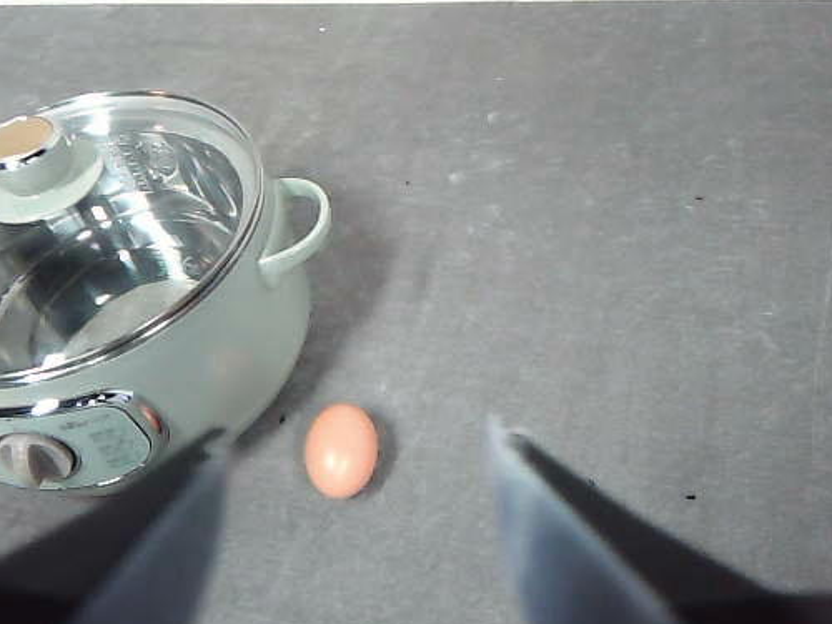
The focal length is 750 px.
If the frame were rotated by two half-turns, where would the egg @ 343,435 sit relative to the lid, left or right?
right
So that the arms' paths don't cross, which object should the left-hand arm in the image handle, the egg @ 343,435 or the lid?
the lid
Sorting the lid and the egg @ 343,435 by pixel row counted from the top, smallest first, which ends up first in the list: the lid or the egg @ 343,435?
the lid
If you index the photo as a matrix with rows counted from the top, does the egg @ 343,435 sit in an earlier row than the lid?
no
